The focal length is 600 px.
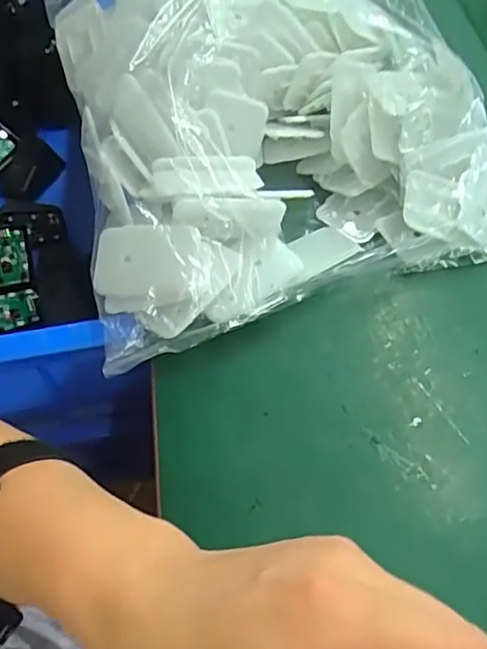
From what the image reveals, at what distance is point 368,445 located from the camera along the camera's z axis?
0.334 metres

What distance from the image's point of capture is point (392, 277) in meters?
0.376

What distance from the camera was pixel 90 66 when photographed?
44.0cm

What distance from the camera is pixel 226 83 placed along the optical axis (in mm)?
391

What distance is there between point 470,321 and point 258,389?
0.442 ft

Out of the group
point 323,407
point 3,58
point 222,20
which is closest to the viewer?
point 323,407

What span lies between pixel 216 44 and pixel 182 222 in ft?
0.427

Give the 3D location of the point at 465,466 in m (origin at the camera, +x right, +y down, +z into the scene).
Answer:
(0.119, 0.076, 0.322)

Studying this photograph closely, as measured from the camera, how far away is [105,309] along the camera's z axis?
0.364m

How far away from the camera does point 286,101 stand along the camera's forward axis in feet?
1.423

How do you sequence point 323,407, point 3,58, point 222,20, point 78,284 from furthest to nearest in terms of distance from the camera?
point 3,58 → point 78,284 → point 222,20 → point 323,407

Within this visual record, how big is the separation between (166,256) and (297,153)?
13.7 centimetres

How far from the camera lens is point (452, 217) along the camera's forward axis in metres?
0.374

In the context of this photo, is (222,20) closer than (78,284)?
Yes

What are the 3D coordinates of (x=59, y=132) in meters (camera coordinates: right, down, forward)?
(-0.207, -0.216, 0.663)

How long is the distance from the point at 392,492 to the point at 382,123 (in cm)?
22.2

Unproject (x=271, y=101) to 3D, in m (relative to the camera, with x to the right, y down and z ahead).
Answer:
(0.020, -0.162, 0.432)

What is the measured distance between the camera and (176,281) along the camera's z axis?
34.7 cm

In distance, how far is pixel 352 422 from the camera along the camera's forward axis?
1.117ft

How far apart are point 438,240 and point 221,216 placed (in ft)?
0.450

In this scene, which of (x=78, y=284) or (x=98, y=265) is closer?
(x=98, y=265)

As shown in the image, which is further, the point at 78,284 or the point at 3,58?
the point at 3,58

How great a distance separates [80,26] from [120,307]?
23.3 centimetres
